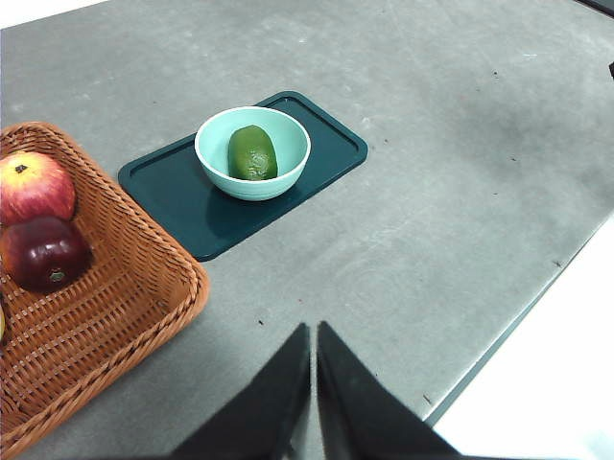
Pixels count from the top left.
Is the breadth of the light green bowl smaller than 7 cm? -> No
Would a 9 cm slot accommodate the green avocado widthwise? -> Yes
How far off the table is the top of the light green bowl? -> It reaches 5.6 cm.
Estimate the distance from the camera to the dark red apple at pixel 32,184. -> Looks like 38.4 cm.
